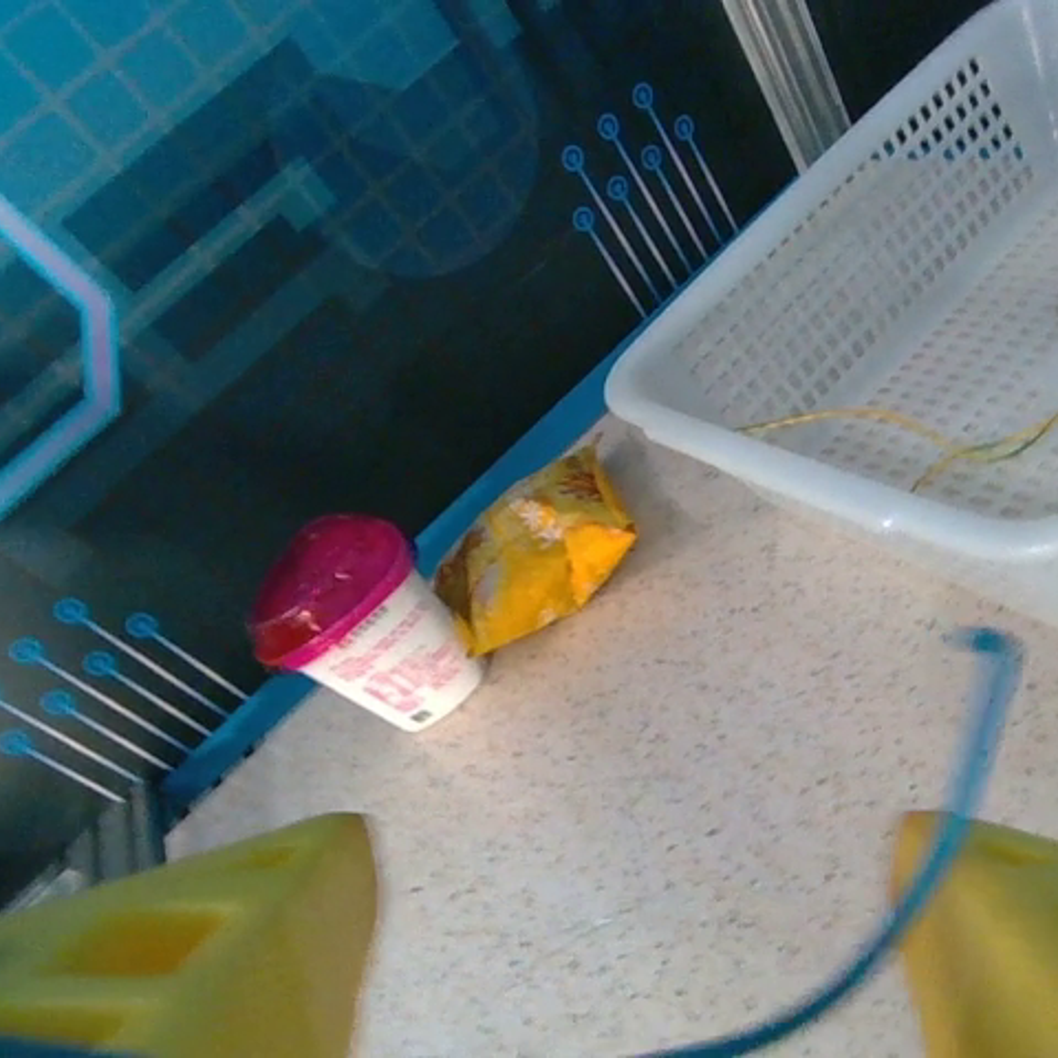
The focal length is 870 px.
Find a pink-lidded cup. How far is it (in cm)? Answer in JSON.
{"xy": [364, 640], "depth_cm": 43.4}
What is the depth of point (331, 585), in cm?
42.2
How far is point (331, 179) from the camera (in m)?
0.549
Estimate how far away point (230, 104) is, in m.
0.508
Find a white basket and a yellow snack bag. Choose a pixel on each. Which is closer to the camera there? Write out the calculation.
White basket: pixel (838, 474), depth ≈ 29.3 cm
Yellow snack bag: pixel (541, 552), depth ≈ 47.1 cm
Depths: 29.3 < 47.1
Answer: white basket
